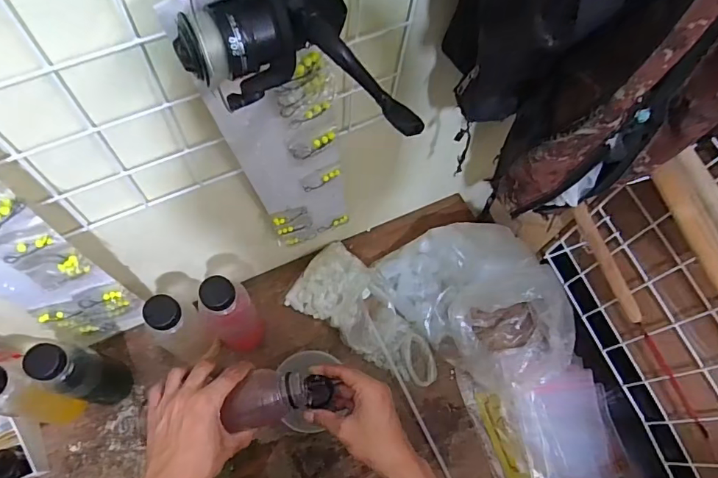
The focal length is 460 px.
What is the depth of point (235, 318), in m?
0.600
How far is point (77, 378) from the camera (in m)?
0.570
